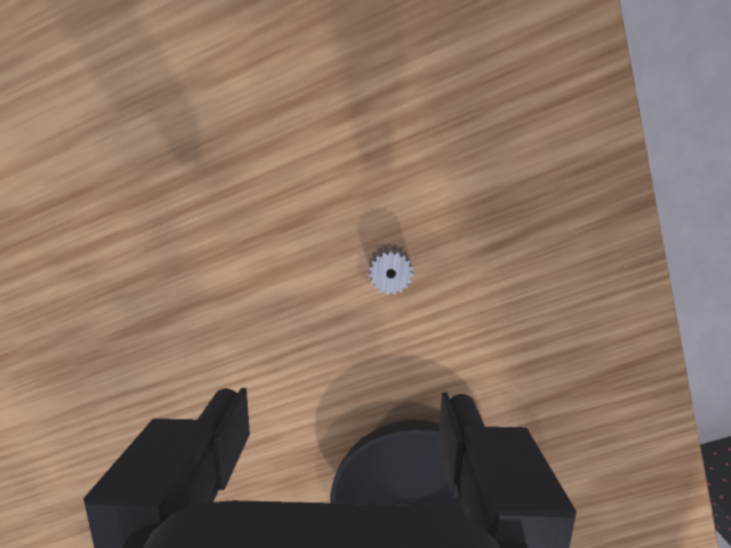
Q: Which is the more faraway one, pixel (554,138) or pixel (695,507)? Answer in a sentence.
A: My answer is pixel (695,507).
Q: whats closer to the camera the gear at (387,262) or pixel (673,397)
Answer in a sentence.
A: The gear at (387,262) is closer.
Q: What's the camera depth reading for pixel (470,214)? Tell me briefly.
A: Roughly 24.2 cm.
